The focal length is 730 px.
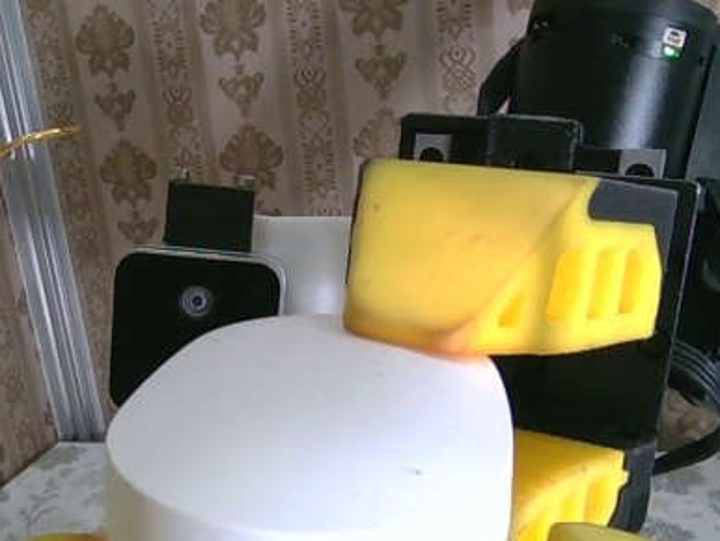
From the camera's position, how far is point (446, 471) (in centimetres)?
7.0

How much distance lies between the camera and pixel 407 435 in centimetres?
7.5

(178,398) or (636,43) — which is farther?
(636,43)

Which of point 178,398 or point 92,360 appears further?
point 92,360

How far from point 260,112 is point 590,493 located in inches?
25.46

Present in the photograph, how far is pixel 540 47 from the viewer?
23.2 centimetres

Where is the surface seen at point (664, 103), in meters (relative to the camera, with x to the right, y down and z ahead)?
(0.088, -0.048, 0.220)

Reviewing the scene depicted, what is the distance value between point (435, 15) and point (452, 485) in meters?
0.666

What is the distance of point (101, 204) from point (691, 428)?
645 millimetres

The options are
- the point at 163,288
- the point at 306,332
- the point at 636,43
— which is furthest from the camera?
the point at 636,43

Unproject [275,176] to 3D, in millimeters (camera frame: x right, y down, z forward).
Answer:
(-87, -95, 741)

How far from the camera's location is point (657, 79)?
218 mm

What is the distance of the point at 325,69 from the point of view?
708 mm

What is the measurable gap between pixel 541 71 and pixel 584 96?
1.7cm

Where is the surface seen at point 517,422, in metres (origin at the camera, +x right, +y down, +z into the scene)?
(0.035, 0.034, 0.163)

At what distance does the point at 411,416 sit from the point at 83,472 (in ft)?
2.425

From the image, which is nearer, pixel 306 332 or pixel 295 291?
pixel 306 332

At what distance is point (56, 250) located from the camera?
797mm

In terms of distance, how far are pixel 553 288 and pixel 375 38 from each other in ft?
2.087

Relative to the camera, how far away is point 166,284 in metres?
0.176

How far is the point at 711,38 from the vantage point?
23.0cm

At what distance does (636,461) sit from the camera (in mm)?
146

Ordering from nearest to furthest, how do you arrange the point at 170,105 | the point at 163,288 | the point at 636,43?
the point at 163,288, the point at 636,43, the point at 170,105
